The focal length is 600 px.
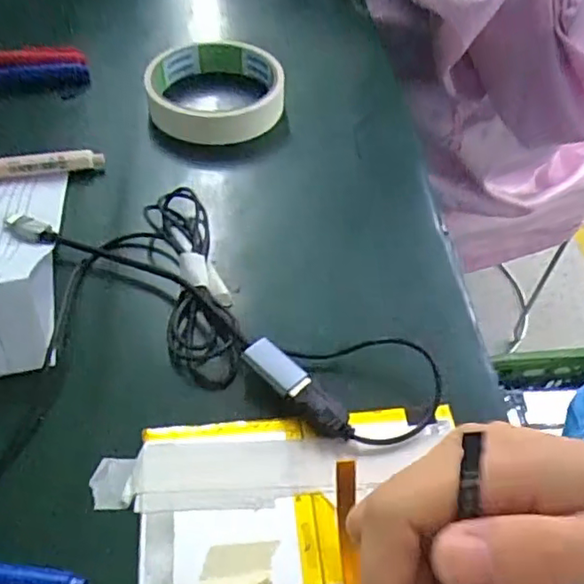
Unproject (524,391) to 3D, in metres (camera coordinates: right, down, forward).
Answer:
(0.350, 0.151, 0.908)

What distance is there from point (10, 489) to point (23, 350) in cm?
5.7

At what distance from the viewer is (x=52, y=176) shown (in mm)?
344

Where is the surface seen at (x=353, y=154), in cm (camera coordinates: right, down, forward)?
(7.8, -17.2, 75.7)

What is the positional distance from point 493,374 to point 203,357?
757 mm

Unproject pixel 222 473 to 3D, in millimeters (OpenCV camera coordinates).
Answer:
(-28, 72, 238)

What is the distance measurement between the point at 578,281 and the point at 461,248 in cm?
48.2

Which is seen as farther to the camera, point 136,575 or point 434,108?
point 434,108

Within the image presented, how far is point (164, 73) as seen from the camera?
1.306ft

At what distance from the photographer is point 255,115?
371mm

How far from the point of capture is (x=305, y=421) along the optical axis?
0.839 ft

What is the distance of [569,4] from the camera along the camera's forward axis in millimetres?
463

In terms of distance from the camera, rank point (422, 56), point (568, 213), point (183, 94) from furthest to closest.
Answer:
point (568, 213), point (422, 56), point (183, 94)

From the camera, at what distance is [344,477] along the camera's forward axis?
21.8 centimetres

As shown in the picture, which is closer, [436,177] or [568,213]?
[436,177]

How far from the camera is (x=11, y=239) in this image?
0.992 ft

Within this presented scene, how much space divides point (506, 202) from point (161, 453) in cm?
65.5

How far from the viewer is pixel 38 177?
342 millimetres

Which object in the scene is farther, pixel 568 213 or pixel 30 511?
pixel 568 213

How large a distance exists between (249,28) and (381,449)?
52.7 cm

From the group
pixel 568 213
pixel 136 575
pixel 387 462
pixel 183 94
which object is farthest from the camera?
pixel 568 213

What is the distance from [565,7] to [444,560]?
461 millimetres

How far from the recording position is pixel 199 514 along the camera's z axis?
22.6 cm
